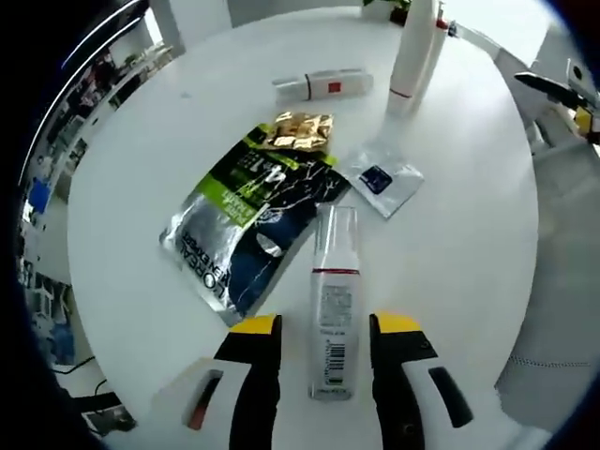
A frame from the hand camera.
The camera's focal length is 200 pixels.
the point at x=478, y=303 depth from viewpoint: 12.2cm
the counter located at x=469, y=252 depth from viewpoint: 13.7cm
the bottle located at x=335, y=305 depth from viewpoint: 10.3cm
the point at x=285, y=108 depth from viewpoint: 19.5cm
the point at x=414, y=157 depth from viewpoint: 16.9cm
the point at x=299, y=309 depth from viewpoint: 12.8cm
